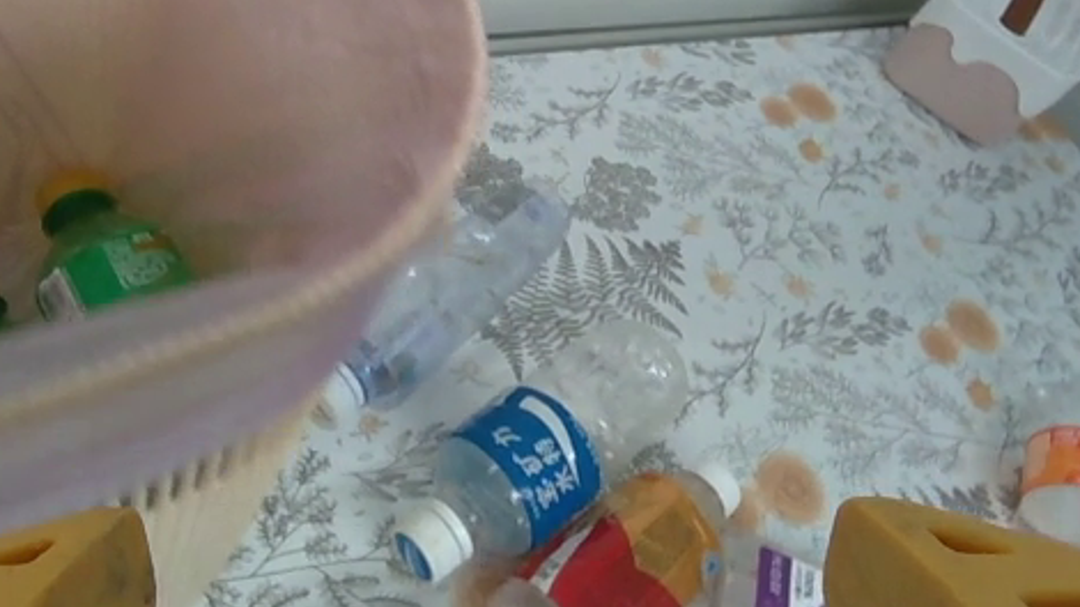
is the blue-labelled bottle located at 529,463 down or up from the green bottle located at 109,256 in the frame
A. up B. down
B.

Is the blue-labelled bottle located at 529,463 less wide than 0.034 m?
A. No B. Yes
A.

Left or right: which way does the blue-labelled bottle located at 529,463 travel to reach the green bottle located at 109,256 in this shot?
A. right B. left
B.

